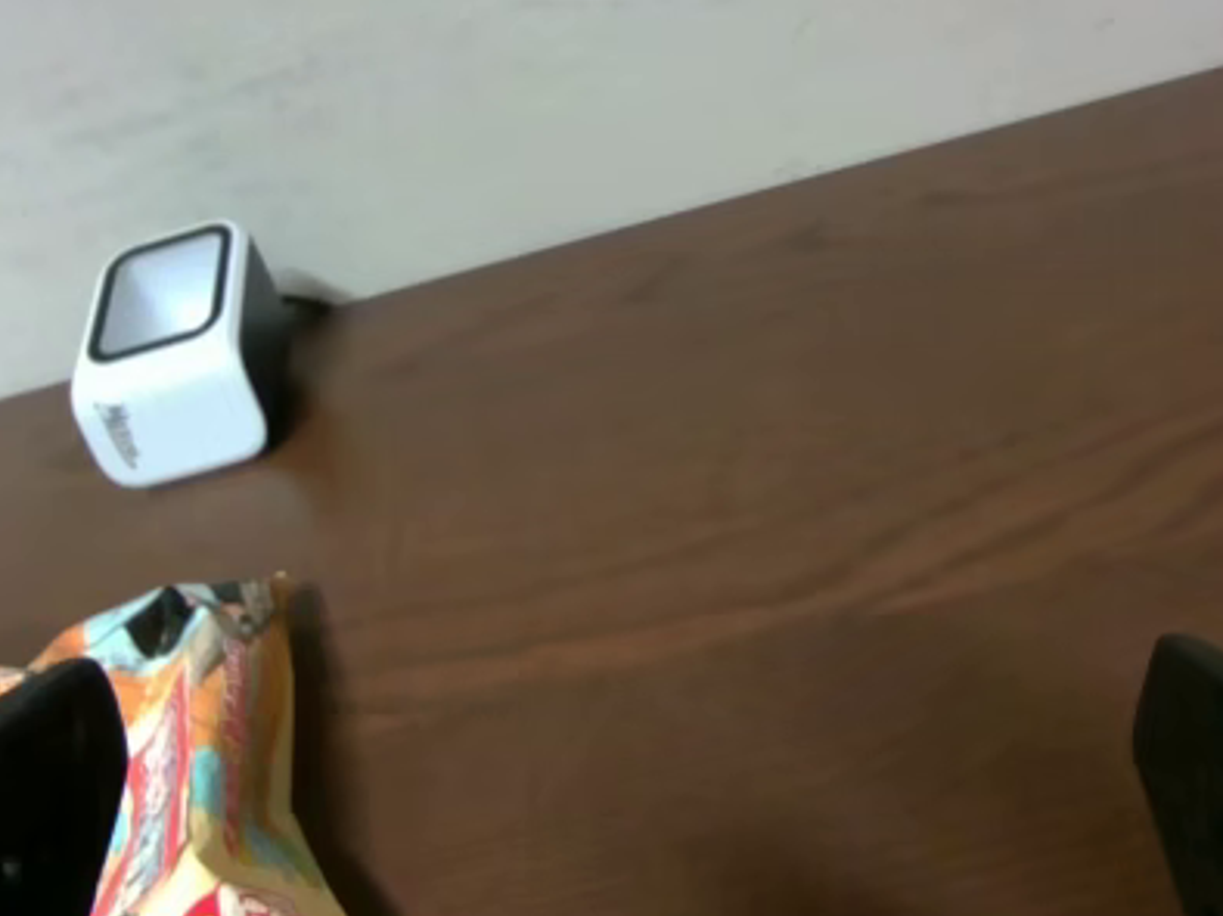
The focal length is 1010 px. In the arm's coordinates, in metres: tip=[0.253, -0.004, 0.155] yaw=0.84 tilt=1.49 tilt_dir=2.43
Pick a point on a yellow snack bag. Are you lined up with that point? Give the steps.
Yellow snack bag: pixel (206, 877)
Going straight down, the gripper lands: below the image
Error right in the image ~ -0.123 m
Error up in the image ~ 0.073 m
Image right, in the arm's axes = (cos(yaw), sin(yaw)) = (cos(0.84), sin(0.84)) = (0.667, 0.745)
Image up, in the arm's axes = (-sin(yaw), cos(yaw)) = (-0.745, 0.667)
Move = error right * image right + error up * image up = -0.123 * (0.667, 0.745) + 0.073 * (-0.745, 0.667) = (-0.136, -0.043) m
Target = tip + move = (0.253, -0.004) + (-0.136, -0.043) = (0.117, -0.047) m
Distance to move = sqrt((-0.136)**2 + (-0.043)**2) = 0.143 m
Lined up (within 0.02 m)? 0.143 >= 0.02, so no
